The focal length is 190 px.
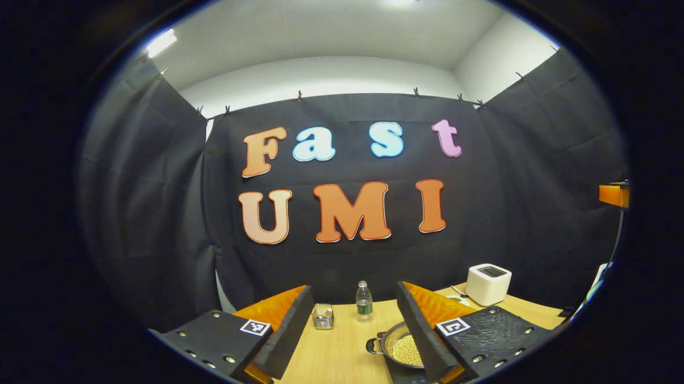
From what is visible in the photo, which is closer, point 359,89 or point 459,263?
point 459,263

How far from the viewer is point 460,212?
854 millimetres

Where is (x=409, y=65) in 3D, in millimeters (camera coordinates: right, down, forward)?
(623, -1377, 1275)

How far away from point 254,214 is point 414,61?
6.790ft

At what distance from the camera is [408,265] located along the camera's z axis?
85.3cm

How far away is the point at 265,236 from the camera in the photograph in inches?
34.99

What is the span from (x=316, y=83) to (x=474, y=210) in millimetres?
1493

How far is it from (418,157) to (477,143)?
0.42 meters

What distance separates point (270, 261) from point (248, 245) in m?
0.16

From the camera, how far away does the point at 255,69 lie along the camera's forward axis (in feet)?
4.07

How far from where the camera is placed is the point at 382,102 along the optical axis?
963mm

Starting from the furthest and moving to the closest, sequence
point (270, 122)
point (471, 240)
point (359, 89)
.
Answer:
point (359, 89) → point (270, 122) → point (471, 240)

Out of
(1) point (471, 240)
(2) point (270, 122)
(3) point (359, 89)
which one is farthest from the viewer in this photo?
(3) point (359, 89)

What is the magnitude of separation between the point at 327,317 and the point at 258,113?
4.107 ft

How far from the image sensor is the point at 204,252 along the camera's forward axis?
78.2cm

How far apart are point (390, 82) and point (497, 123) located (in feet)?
3.00

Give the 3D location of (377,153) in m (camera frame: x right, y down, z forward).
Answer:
(0.182, -0.225, 0.920)

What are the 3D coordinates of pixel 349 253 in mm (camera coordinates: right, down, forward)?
(34, 354, 879)

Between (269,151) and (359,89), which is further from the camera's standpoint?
(359,89)

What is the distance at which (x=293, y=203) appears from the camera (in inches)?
35.36

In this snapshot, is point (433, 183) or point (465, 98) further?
point (465, 98)

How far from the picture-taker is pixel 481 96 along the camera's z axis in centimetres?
97.8

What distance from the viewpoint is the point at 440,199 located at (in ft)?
2.85
